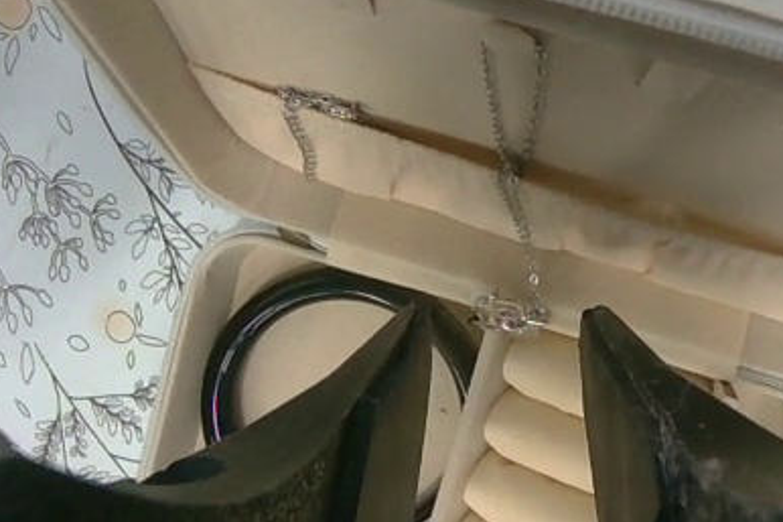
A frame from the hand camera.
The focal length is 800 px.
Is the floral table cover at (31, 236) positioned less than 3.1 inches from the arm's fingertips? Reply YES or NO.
NO.

